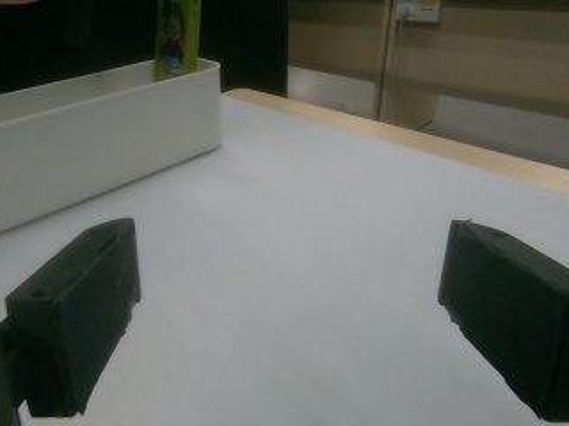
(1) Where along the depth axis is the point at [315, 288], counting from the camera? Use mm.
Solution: 267 millimeters or so.
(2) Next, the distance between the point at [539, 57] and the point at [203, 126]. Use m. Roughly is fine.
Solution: Roughly 1.41 meters in a straight line.
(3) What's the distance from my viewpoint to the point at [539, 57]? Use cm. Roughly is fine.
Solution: It's 137 centimeters away.
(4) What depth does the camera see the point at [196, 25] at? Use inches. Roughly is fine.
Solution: Depth: 16 inches.
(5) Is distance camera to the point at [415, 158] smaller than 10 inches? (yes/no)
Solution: no
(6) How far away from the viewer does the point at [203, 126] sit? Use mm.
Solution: That's 422 millimeters.
